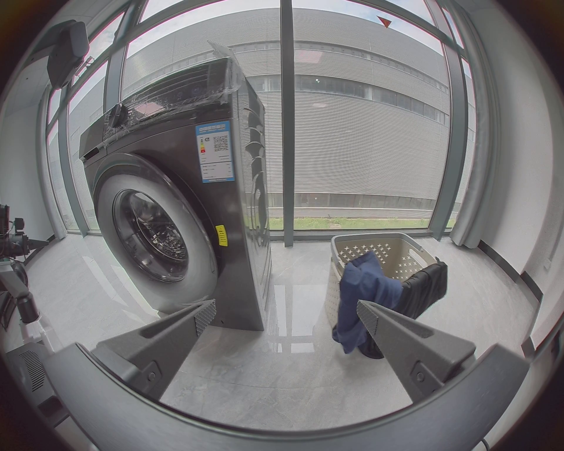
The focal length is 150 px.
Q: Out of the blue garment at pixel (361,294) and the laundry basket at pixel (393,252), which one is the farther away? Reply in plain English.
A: From the camera's viewpoint, the farther of the blue garment at pixel (361,294) and the laundry basket at pixel (393,252) is the laundry basket.
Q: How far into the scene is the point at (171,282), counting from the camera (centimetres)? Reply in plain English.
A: The point at (171,282) appears at a camera distance of 39.8 cm.
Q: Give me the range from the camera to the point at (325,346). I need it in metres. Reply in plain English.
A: The range from the camera to the point at (325,346) is 0.491 m.
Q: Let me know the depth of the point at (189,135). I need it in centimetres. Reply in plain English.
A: The z-distance from the camera to the point at (189,135) is 23.0 cm.
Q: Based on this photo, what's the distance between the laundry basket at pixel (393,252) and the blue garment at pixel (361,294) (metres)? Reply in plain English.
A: Taking depth into account, the laundry basket at pixel (393,252) and the blue garment at pixel (361,294) are 0.412 m apart.
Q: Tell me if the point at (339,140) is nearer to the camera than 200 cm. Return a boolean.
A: true
